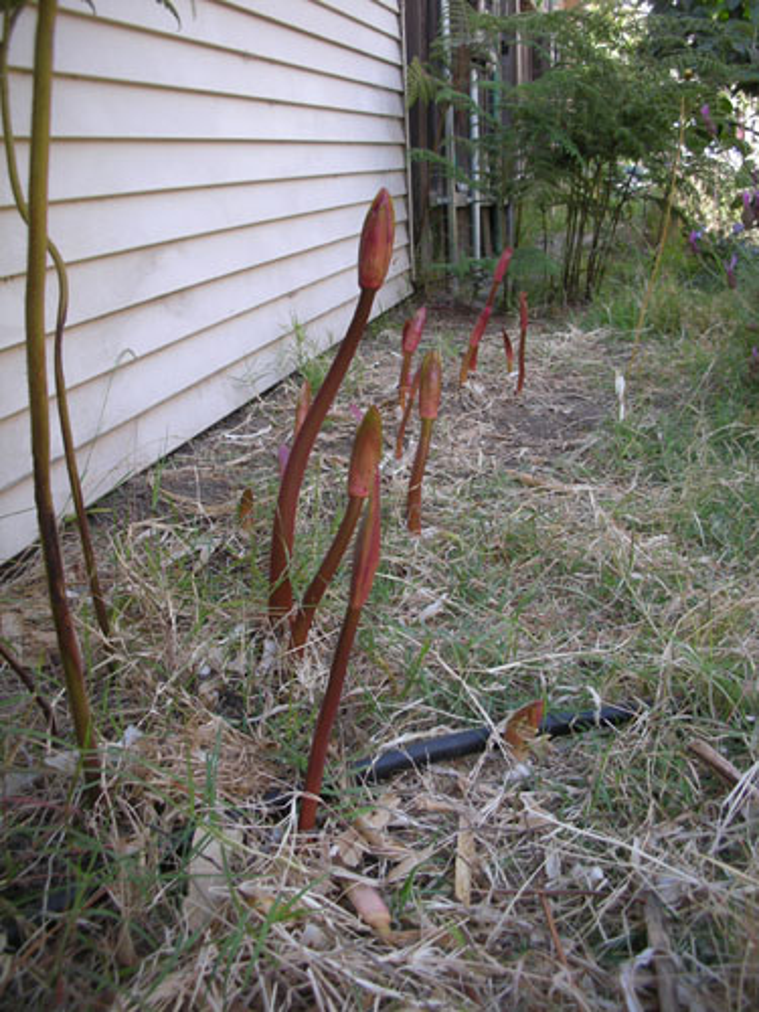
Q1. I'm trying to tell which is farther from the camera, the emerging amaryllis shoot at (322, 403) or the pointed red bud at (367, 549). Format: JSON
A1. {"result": "emerging amaryllis shoot"}

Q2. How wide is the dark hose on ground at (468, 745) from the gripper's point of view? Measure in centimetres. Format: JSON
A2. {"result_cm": 1.7}

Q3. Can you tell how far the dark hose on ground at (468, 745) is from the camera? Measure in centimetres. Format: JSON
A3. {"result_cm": 88.9}

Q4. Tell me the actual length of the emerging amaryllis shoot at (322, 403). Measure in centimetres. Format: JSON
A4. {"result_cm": 33.3}

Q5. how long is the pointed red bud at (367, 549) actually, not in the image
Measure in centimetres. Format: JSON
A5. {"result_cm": 9.3}

